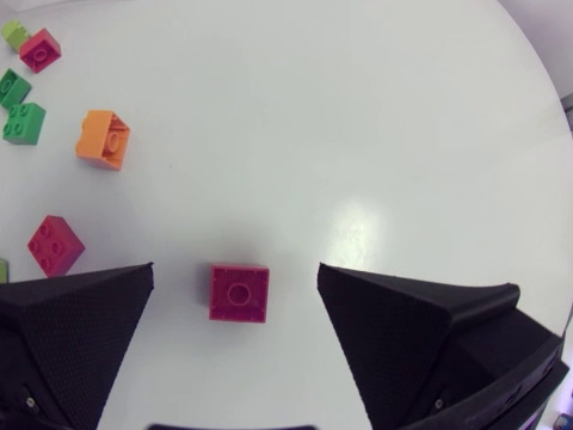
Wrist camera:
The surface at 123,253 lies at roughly 0.154 metres from the camera.
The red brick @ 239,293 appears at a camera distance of 0.148 metres.
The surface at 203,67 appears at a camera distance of 0.172 metres.
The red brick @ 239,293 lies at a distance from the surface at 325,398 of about 0.113 metres.
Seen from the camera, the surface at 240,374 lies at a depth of 0.162 metres.
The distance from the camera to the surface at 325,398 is 0.170 metres.
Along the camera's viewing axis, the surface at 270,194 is 0.173 metres out.
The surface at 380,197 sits 0.187 metres from the camera.
